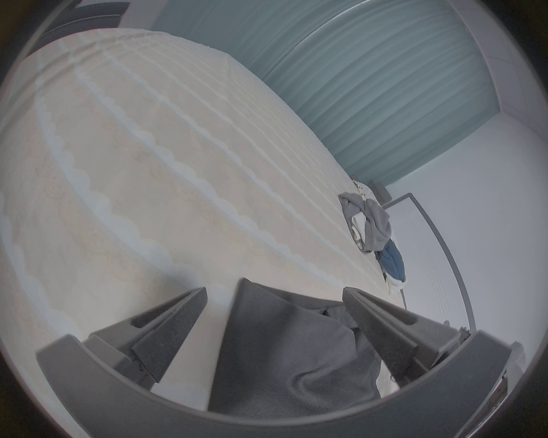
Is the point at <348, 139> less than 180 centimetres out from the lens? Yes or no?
yes
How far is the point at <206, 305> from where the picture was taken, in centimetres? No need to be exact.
about 9 centimetres
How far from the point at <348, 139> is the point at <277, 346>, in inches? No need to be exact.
about 64 inches
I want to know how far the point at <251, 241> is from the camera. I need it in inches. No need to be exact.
about 6 inches
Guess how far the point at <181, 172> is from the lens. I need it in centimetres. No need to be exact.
about 13 centimetres
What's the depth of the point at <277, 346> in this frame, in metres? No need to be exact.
about 0.10 metres
